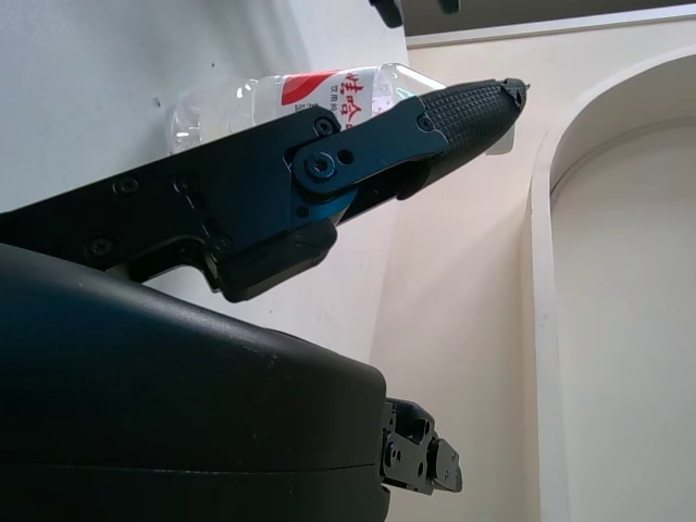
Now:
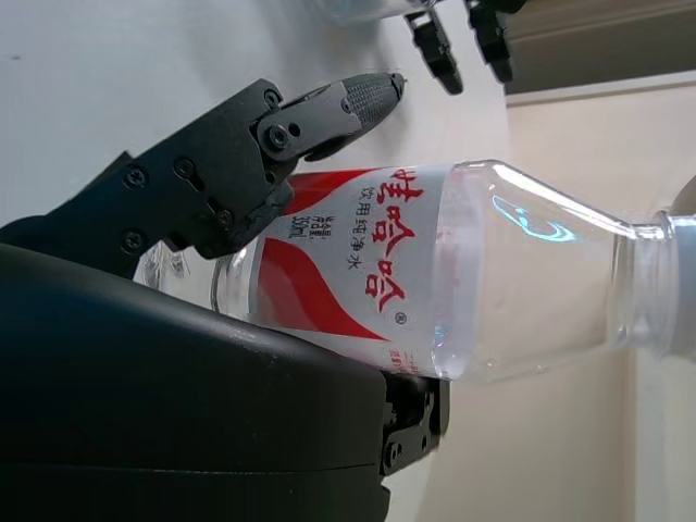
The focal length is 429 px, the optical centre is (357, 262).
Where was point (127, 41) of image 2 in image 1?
out of view
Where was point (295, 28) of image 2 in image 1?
out of view
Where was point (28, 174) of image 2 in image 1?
out of view
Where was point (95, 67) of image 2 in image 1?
out of view
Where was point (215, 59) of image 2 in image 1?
out of view
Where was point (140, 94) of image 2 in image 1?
out of view
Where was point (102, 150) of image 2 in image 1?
out of view
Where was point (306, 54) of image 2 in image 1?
out of view
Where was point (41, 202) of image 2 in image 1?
out of view
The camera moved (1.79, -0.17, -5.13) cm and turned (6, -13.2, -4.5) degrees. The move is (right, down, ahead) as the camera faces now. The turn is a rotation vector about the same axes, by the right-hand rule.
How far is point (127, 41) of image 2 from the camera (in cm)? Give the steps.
Match in image 1: out of view, so can't triangulate
Depth by eye ≈ 19.9 cm
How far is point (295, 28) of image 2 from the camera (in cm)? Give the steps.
Match in image 1: out of view, so can't triangulate
Depth by eye ≈ 30.2 cm
